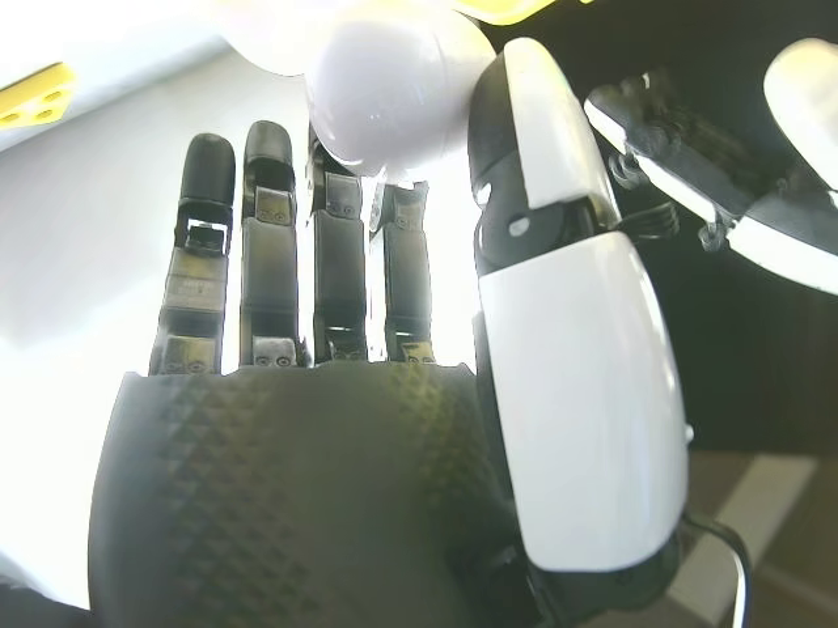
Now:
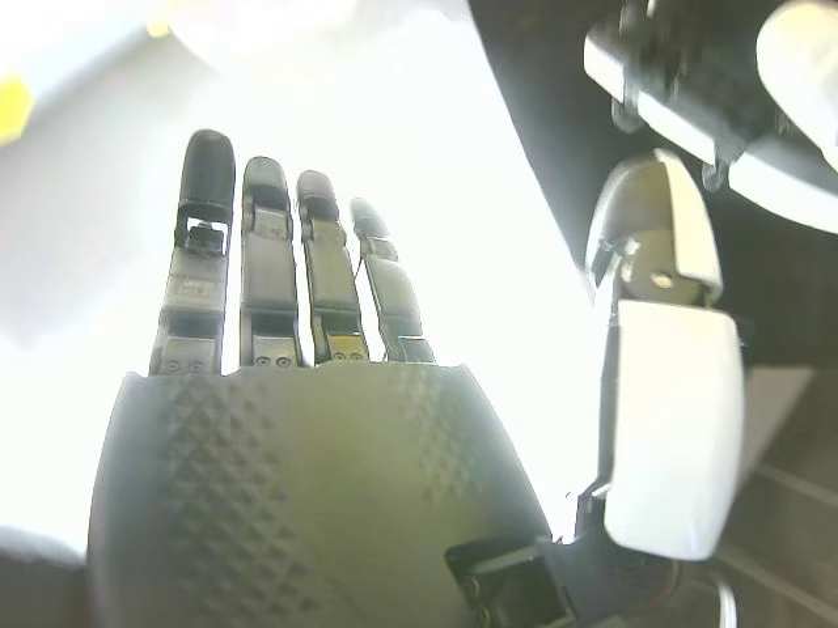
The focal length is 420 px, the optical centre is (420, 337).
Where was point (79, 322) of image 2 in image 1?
[73, 322]
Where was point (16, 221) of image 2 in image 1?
[34, 218]
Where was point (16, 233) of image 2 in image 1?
[31, 229]
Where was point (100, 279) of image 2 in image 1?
[103, 283]
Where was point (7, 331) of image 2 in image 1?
[0, 322]
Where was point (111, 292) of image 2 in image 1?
[112, 297]
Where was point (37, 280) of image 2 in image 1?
[41, 276]
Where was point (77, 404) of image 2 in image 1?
[54, 406]
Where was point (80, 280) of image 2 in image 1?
[83, 282]
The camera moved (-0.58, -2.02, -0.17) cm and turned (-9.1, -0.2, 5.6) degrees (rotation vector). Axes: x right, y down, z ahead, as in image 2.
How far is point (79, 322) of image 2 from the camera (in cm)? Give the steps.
Same point in image 1: (73, 322)
Lens distortion: too large to triangulate
Estimated depth ≈ 27.9 cm
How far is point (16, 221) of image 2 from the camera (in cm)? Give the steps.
Same point in image 1: (34, 218)
Lens distortion: too large to triangulate
Estimated depth ≈ 25.1 cm
